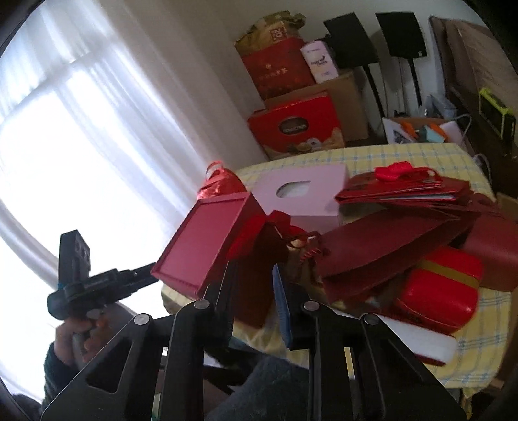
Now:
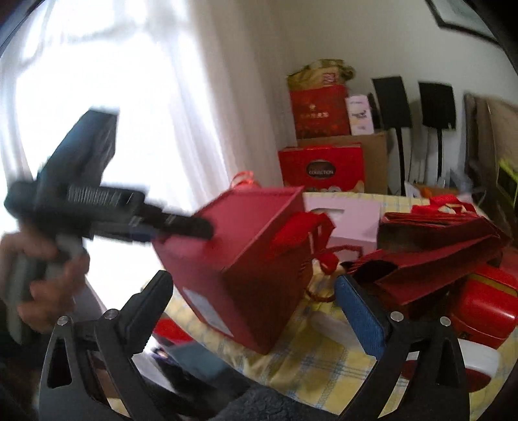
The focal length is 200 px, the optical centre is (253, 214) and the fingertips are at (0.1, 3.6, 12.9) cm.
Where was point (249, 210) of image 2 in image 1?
[213, 223]
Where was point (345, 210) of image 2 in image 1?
[311, 180]
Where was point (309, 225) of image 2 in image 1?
[257, 232]
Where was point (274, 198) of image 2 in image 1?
[231, 204]
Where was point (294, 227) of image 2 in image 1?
[244, 239]
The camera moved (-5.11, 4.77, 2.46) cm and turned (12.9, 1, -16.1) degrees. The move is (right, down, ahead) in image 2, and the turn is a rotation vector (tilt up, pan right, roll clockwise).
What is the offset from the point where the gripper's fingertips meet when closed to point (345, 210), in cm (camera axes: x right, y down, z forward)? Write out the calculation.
Same point in image 1: (311, 180)
Lens distortion: too large to triangulate
Depth by eye ≈ 27.3 cm
Right of the camera ≈ 13.6 cm
Down from the camera ≈ -0.6 cm
Offset = (right, down, depth) - fingertips = (13.6, -0.6, 27.3) - (0.1, 3.6, 12.9) = (13.5, -4.2, 14.4) cm
Between the fingers? no
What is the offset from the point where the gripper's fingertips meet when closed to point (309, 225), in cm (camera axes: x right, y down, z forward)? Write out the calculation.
Same point in image 1: (257, 232)
Lens distortion: small
Corrected for the turn = (257, 232) rotated by (-12.9, -1, 16.1) degrees = (242, 278)
Parallax in x = 242 - 309 = -67 px
Pixels from centre = 242 - 253 = -11 px
Depth = (focal length × move right - pixels from centre × move ahead) / parallax = (200 × (-5.11) - (-11) × 2.46) / (-67) = (-1022 - (-27.06)) / (-67) = -994.94 / (-67) = 14.8 cm
Right of the camera ≈ 4.3 cm
Down from the camera ≈ 0.9 cm
Offset = (right, down, depth) - fingertips = (4.3, 0.9, 14.8) - (0.1, 3.6, 12.9) = (4.2, -2.7, 1.9) cm
Between the fingers? no
